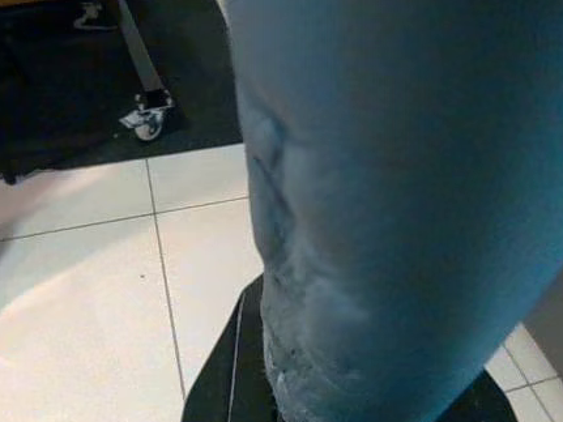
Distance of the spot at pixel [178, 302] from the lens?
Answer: about 99.7 cm
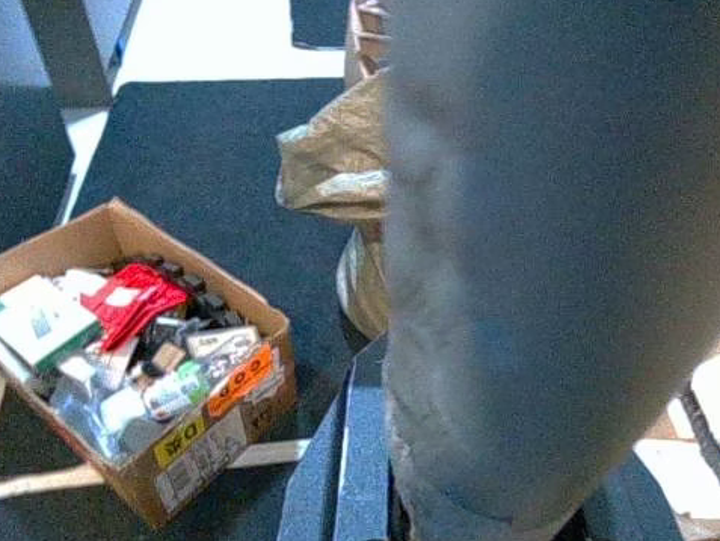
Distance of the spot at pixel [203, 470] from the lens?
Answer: about 77.2 cm
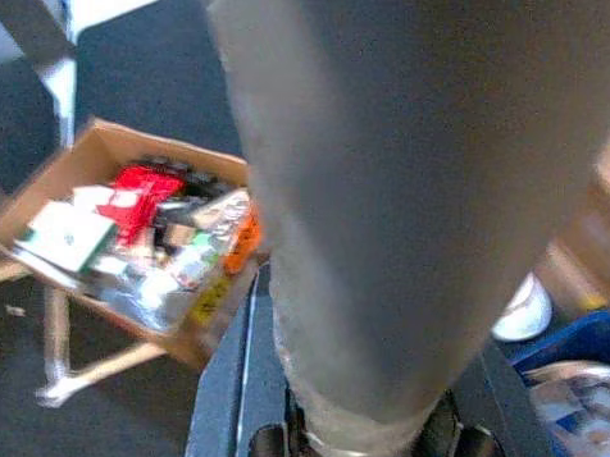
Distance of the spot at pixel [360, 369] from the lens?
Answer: about 6.3 cm
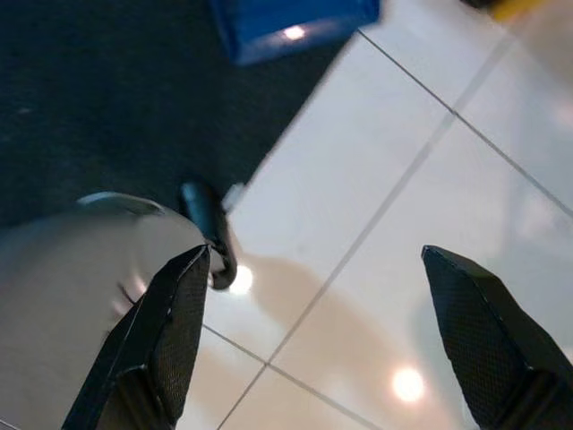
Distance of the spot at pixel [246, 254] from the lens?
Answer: about 65.6 cm
